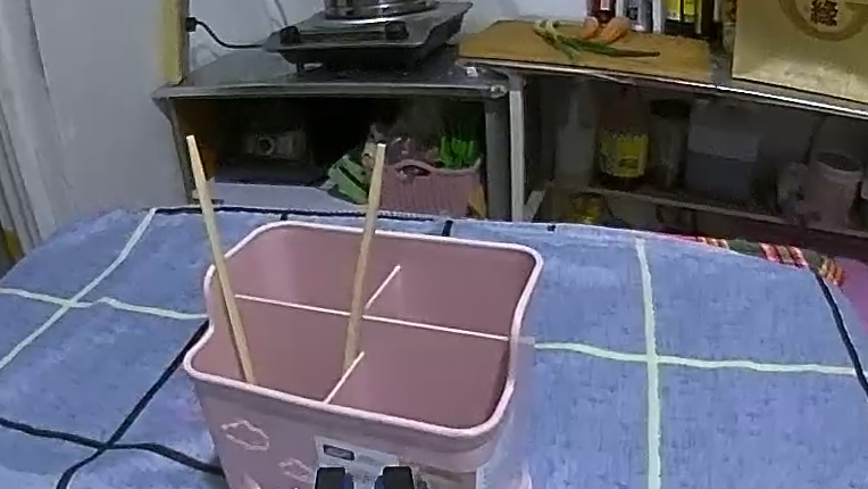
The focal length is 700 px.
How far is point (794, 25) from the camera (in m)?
0.880
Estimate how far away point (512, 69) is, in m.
1.106
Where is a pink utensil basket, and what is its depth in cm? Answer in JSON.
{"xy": [426, 395], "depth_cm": 31.5}
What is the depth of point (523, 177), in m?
1.238
